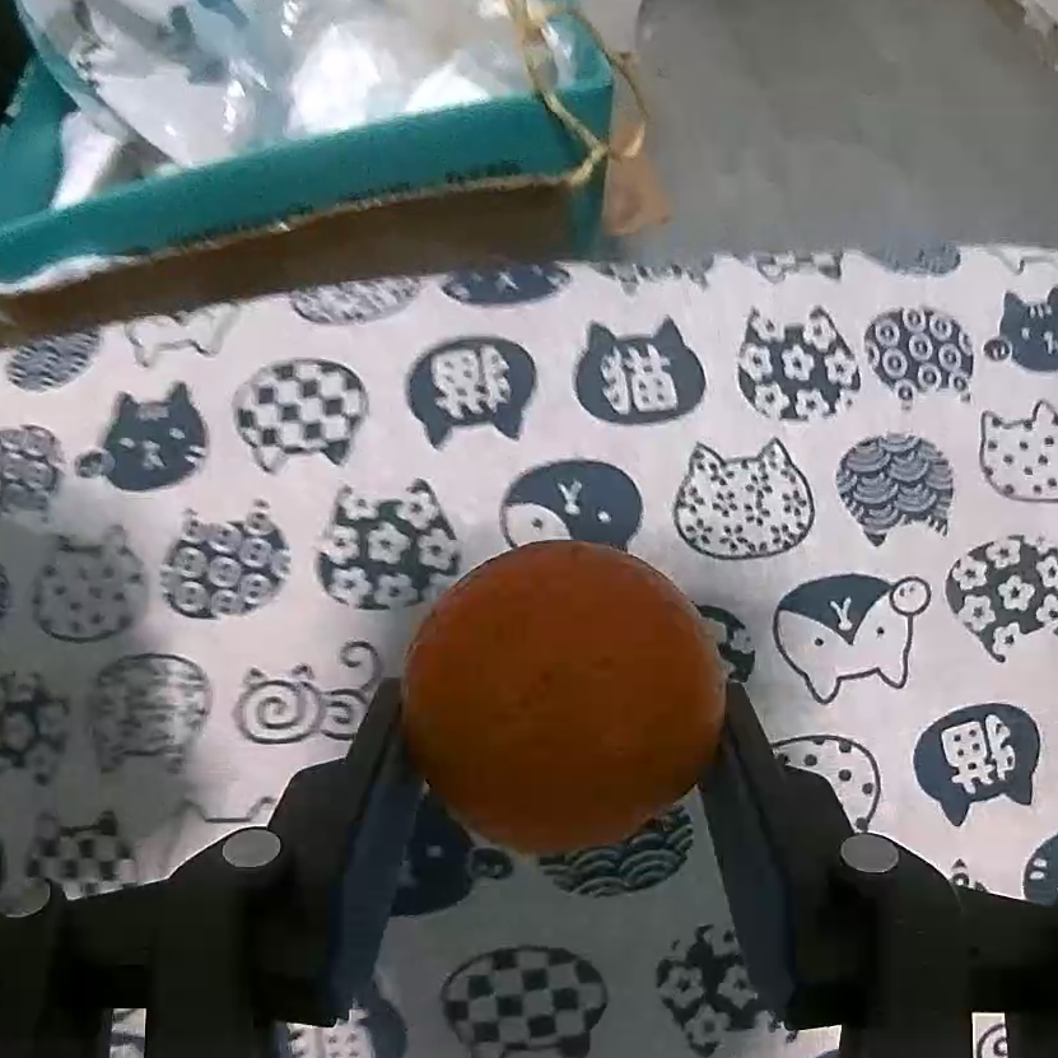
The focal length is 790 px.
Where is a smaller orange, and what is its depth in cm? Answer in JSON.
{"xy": [560, 686], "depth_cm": 9.4}
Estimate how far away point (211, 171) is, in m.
0.323
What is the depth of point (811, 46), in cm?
104.8
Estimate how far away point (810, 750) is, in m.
0.199
